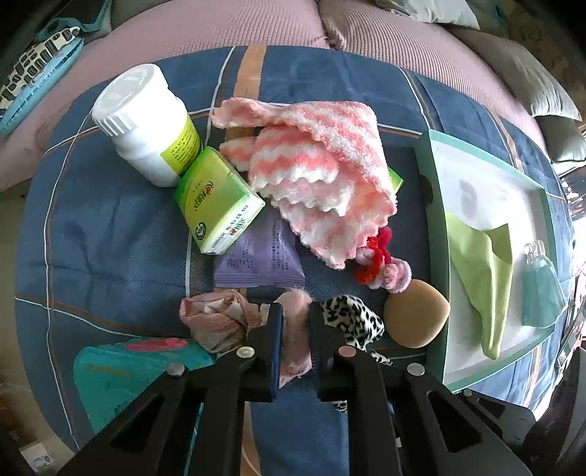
What's the length of the vector from the purple packet at pixel <260, 256> to pixel <439, 247>? Measure in m. Answer in JSON.
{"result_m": 0.138}
Seen from the camera, which is farther off, pixel <195, 306> or pixel <172, 359>? Answer in JSON.
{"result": "pixel <195, 306>"}
What's the camera depth reading for the blue quilt at pixel <110, 227>? Measure in m. Answer in JSON.
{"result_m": 0.152}
